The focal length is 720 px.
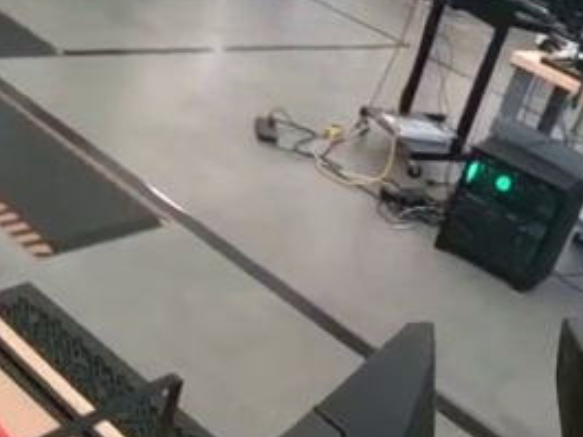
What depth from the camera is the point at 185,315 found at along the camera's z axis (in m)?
2.34

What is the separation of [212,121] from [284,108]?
559 mm

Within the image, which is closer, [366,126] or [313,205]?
[313,205]

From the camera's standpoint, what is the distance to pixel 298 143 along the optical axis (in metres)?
3.78

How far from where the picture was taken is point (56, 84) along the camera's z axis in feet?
12.09

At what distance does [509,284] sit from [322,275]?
2.876 feet

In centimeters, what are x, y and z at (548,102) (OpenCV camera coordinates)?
(121.4, -55.4, 323.0)

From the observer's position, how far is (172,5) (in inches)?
211.81

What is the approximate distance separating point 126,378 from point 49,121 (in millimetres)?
2384

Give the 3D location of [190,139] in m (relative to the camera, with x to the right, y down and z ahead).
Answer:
(-0.455, -0.372, 3.525)

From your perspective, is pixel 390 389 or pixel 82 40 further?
pixel 82 40

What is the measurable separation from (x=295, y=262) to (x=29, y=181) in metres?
1.02

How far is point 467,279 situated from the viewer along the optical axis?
2.95 metres

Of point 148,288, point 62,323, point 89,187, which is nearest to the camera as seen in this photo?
point 62,323

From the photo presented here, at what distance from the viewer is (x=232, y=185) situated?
126.30 inches

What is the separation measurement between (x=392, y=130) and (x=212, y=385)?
2.15 meters

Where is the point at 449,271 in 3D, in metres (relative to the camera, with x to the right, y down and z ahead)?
(0.676, 0.225, 2.972)

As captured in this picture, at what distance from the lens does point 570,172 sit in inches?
119.55

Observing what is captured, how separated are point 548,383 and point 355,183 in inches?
58.30

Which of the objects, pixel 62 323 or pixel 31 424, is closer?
pixel 31 424

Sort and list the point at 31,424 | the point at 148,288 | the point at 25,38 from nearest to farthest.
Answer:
1. the point at 31,424
2. the point at 148,288
3. the point at 25,38

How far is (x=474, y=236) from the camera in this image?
309.8cm

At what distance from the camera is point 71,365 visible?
116.1cm
